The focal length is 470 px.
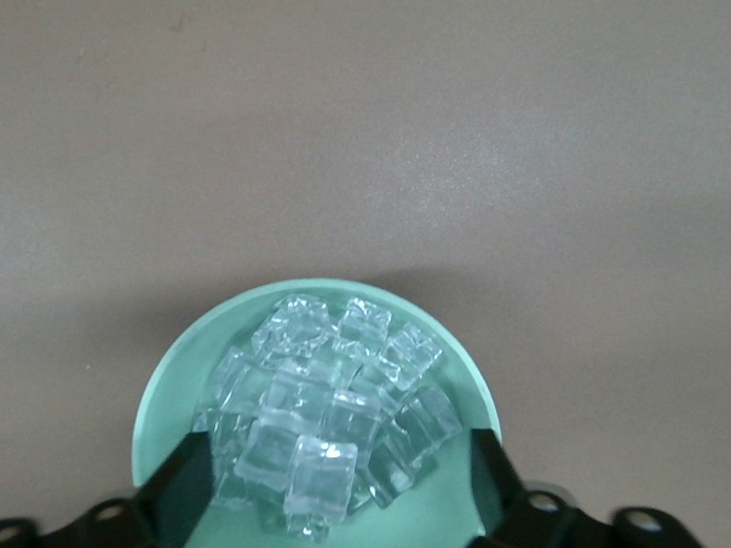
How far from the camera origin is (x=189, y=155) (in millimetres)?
217

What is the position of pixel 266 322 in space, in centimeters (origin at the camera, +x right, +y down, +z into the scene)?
(-4.0, 2.0, 19.1)

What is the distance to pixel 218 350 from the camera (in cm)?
19.0

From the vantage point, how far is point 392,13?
0.697 feet

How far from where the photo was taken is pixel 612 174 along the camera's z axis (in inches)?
8.51

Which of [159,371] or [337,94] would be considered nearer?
[159,371]

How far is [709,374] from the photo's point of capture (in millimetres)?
222

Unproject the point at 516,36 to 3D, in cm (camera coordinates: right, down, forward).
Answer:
(6.9, -10.9, 21.3)

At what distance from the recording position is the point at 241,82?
215 millimetres

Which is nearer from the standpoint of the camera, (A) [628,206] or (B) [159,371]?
(B) [159,371]

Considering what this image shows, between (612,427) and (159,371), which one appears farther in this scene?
(612,427)

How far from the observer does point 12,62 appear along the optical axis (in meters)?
0.21

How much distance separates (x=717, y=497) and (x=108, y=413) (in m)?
0.30

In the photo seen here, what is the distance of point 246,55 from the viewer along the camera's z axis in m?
0.21

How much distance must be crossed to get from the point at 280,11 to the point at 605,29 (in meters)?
0.15

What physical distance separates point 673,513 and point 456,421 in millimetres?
136

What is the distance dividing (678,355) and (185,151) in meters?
0.25

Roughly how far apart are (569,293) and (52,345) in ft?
0.81

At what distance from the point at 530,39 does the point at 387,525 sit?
225mm

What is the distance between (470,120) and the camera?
0.21m

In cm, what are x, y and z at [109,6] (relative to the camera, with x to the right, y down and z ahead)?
(-11.7, -12.2, 21.3)
